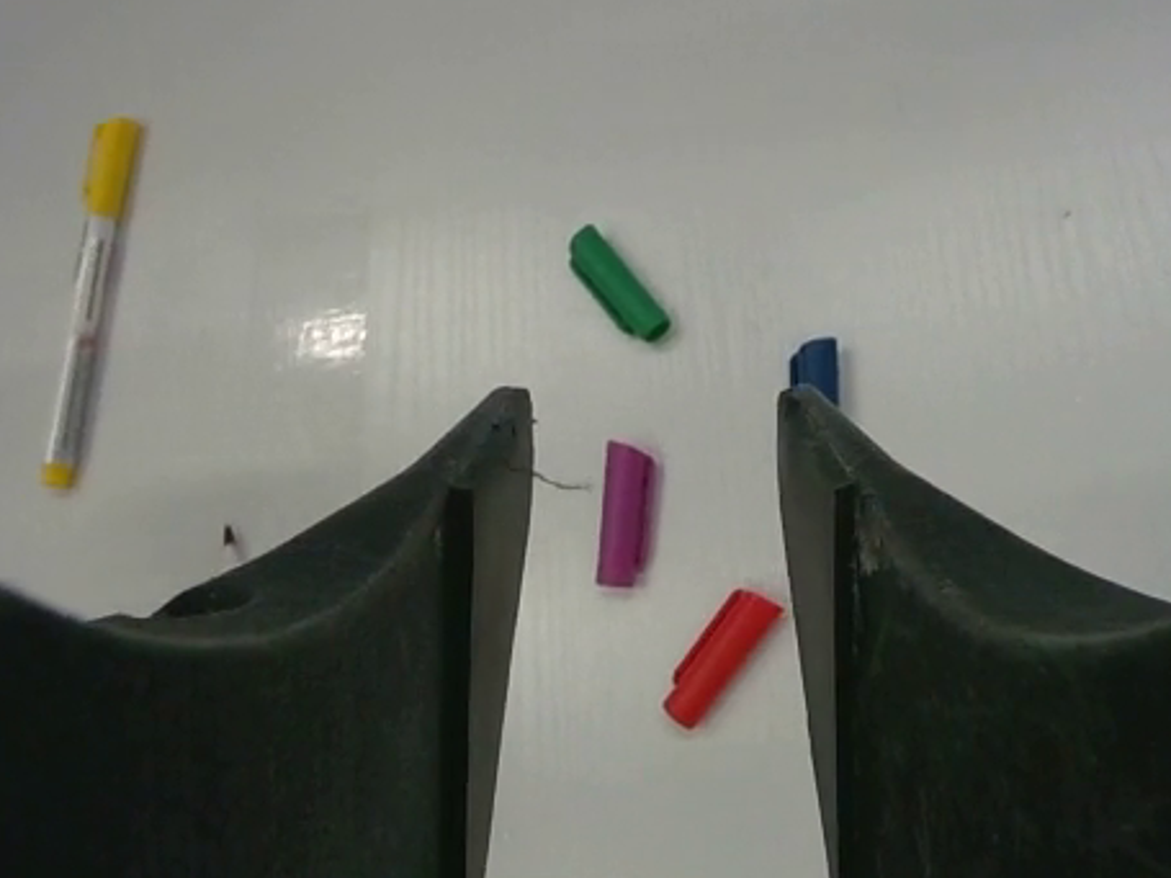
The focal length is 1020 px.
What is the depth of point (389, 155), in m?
0.36
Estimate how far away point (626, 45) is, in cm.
34.7
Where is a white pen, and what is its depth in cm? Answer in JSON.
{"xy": [114, 148], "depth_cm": 38.1}
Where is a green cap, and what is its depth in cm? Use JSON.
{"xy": [595, 261], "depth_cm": 31.6}
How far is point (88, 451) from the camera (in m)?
0.35
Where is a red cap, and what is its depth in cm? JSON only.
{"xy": [750, 611], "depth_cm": 27.5}
